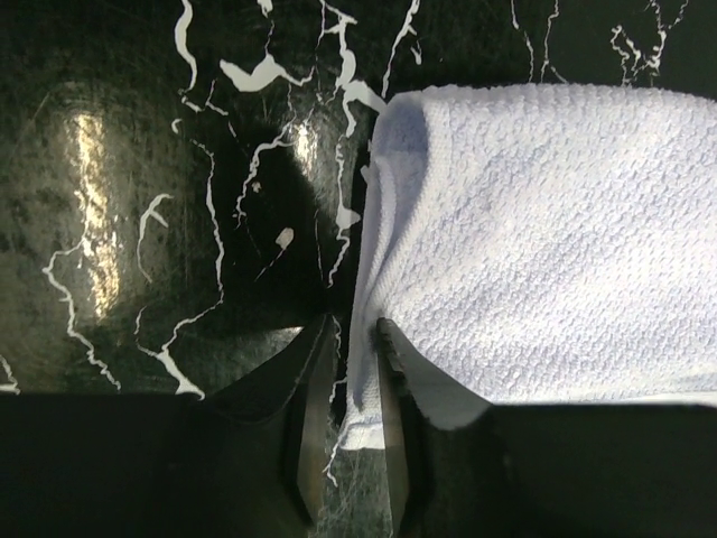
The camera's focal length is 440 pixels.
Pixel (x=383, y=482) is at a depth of 19.7 centimetres.
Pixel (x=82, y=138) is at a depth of 11.3 centimetres.
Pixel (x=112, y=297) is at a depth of 13.0 centimetres.
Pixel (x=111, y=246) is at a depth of 12.5 centimetres.
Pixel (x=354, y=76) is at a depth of 12.7 centimetres.
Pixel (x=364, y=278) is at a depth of 13.9 centimetres.
